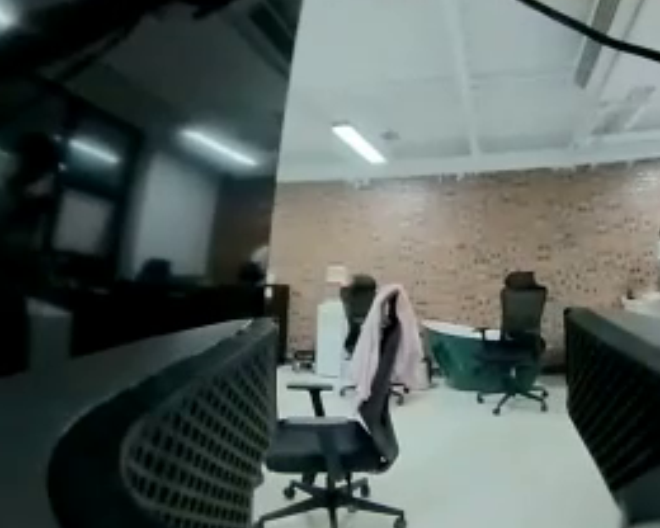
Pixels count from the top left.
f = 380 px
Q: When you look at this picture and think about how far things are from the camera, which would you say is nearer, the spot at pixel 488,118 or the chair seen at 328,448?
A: The chair seen at 328,448.
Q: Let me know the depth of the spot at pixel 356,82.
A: 3103 mm.
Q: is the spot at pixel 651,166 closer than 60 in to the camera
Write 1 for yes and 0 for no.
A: 0
